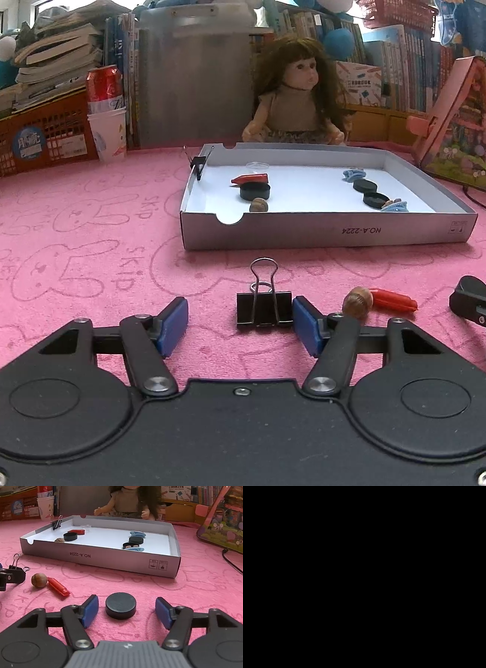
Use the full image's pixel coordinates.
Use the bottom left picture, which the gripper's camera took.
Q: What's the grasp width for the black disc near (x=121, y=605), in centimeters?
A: 3.1 centimeters.
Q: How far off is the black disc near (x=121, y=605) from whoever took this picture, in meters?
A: 0.152 meters.
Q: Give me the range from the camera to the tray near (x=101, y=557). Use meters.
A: 0.230 meters.
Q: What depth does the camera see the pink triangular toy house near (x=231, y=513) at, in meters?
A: 0.329 meters.
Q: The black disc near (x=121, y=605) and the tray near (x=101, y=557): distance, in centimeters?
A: 9.9 centimeters.
